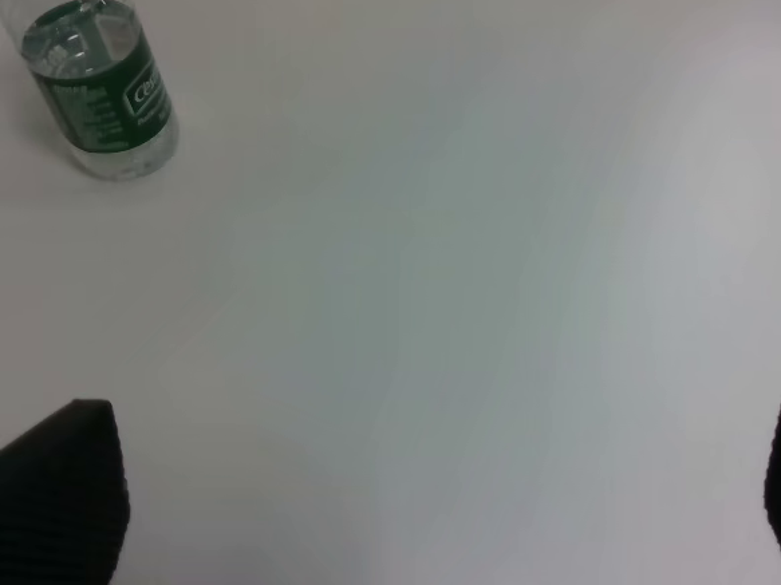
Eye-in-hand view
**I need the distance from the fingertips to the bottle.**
approximately 13.2 inches

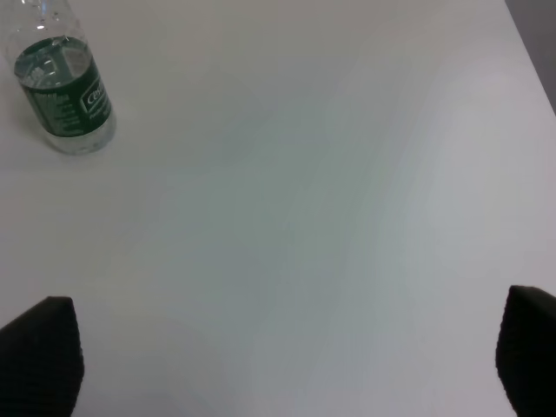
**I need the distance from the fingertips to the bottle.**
approximately 13.2 inches

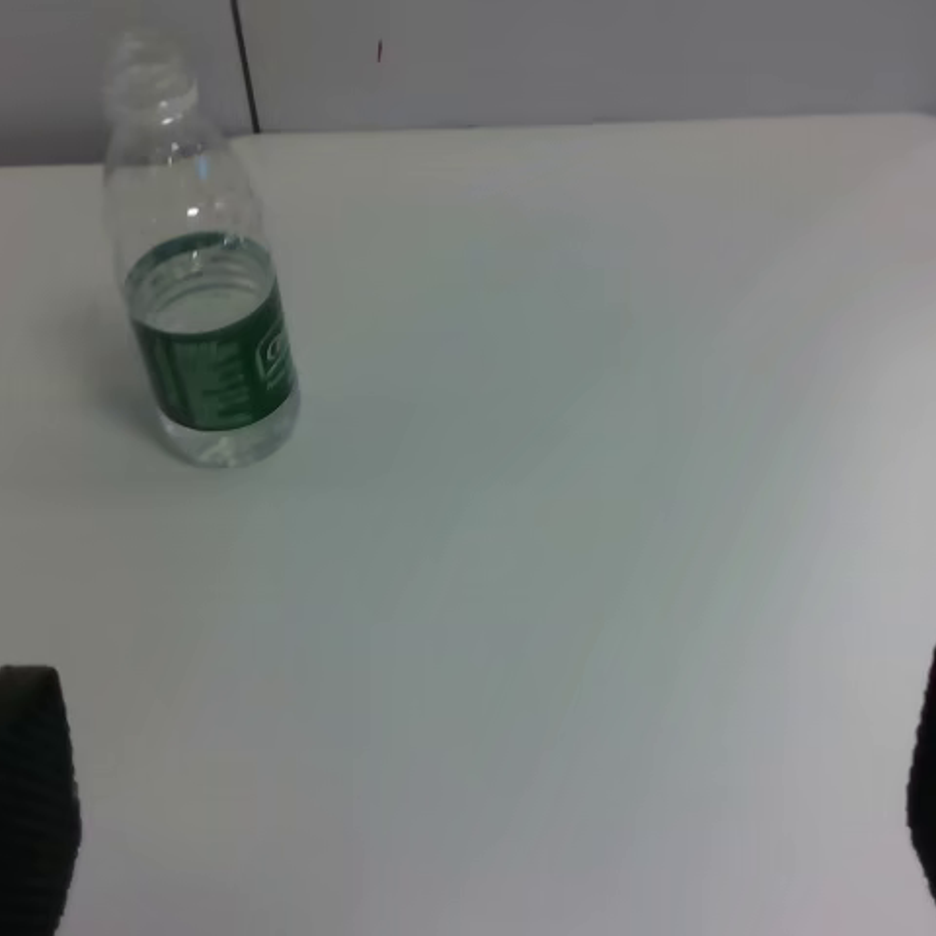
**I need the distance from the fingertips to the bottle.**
approximately 13.6 inches

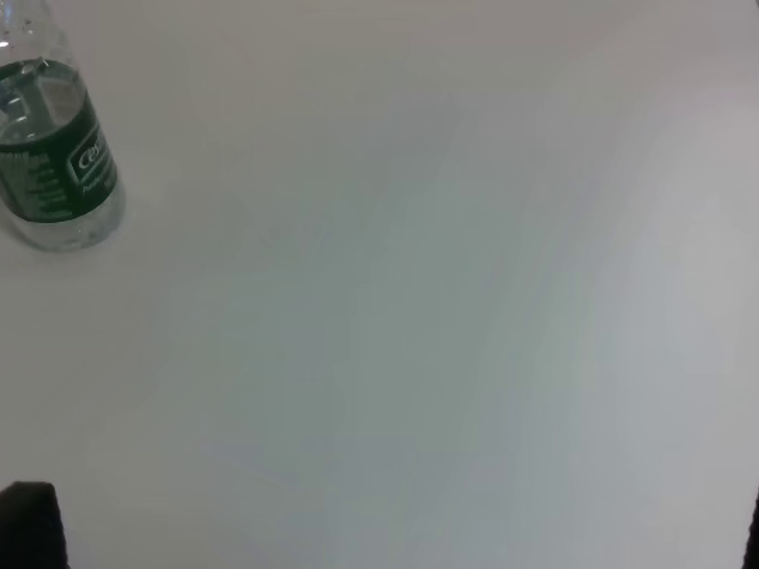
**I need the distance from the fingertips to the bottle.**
approximately 13.2 inches

